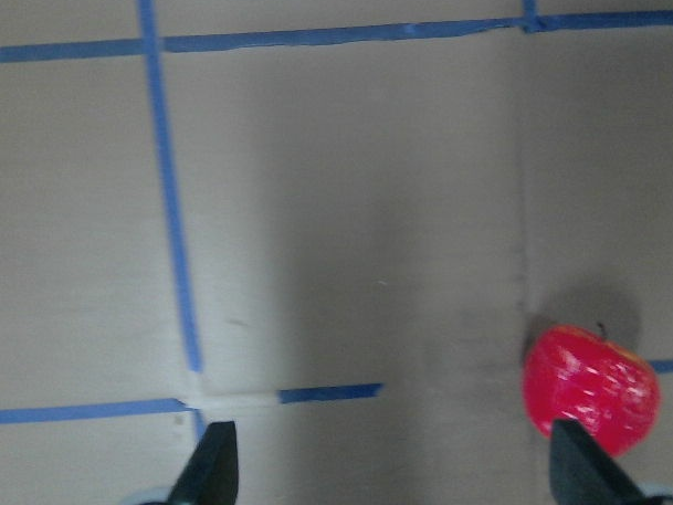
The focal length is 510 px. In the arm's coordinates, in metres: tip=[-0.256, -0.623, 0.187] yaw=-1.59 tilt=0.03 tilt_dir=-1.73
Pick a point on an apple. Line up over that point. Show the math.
Apple: pixel (580, 377)
Going straight down, the gripper lands at: (366, 295)
Error right in the image: about 0.132 m
Error up in the image: about -0.045 m
Image right, in the arm's axes = (cos(yaw), sin(yaw)) = (cos(-1.59), sin(-1.59)) = (-0.019, -1.000)
Image up, in the arm's axes = (-sin(yaw), cos(yaw)) = (1.000, -0.019)
Move = error right * image right + error up * image up = 0.132 * (-0.019, -1.000) + (-0.045) * (1.000, -0.019) = (-0.048, -0.131) m
New position = tip + move = (-0.256, -0.623) + (-0.048, -0.131) = (-0.304, -0.754) m
Distance to move = sqrt((-0.048)^2 + (-0.131)^2) = 0.140 m
Already lined up (within 0.02 m)? 0.140 >= 0.02, so no
